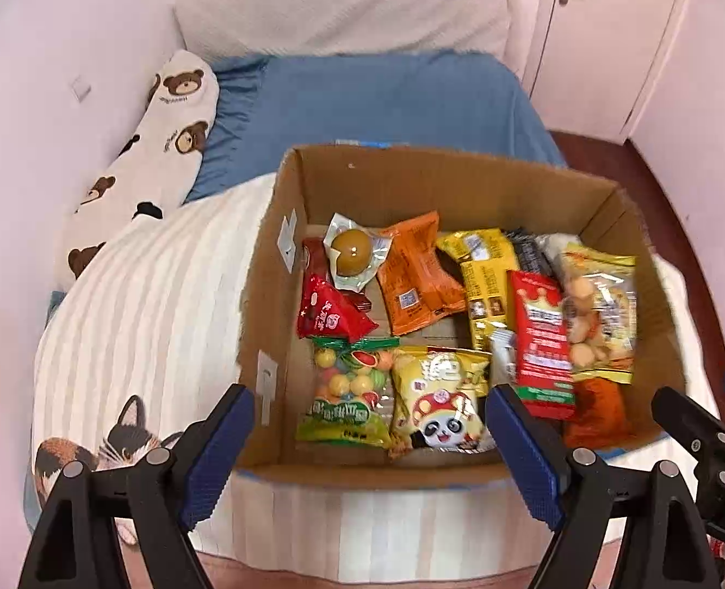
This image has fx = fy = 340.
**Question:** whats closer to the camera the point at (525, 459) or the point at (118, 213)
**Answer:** The point at (525, 459).

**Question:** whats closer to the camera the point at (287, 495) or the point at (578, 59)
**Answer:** The point at (287, 495).

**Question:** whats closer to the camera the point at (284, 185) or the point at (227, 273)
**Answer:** The point at (284, 185).

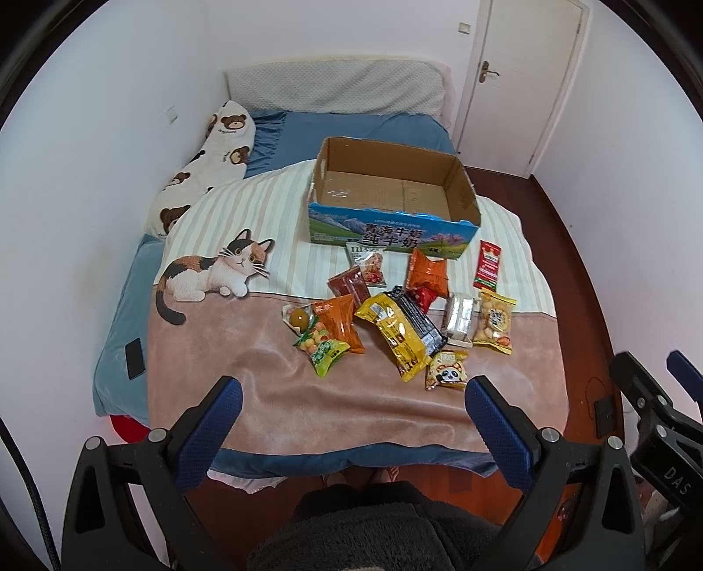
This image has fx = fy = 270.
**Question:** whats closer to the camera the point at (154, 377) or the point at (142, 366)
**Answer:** The point at (154, 377).

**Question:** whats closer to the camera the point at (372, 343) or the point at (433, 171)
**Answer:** The point at (372, 343).

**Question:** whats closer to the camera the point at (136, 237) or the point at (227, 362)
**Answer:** The point at (227, 362).

